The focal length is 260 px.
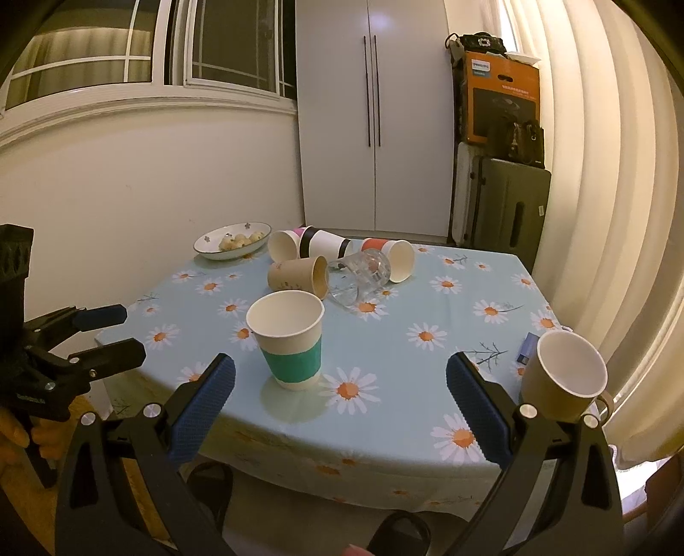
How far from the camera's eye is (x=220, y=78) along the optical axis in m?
0.839

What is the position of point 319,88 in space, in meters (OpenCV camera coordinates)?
(-0.126, -1.260, 1.342)

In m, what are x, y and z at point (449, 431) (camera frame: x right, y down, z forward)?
(0.108, 0.143, 0.211)

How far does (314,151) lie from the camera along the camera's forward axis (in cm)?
157.6

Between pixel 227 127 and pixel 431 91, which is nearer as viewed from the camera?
pixel 227 127

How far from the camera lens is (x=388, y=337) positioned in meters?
0.339

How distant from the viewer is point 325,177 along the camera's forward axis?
1.653 m

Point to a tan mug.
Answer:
(564, 380)

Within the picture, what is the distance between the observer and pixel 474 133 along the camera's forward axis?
3.445 feet

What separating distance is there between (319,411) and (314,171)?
5.469ft

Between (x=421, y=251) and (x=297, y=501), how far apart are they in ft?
2.158

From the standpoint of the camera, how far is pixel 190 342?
337 millimetres

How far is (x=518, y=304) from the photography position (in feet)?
1.235

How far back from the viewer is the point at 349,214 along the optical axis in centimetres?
174.5

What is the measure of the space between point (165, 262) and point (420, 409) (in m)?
0.909

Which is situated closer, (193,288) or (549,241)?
(193,288)

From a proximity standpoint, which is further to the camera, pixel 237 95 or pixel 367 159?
pixel 367 159

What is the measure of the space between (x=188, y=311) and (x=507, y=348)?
50.4 centimetres
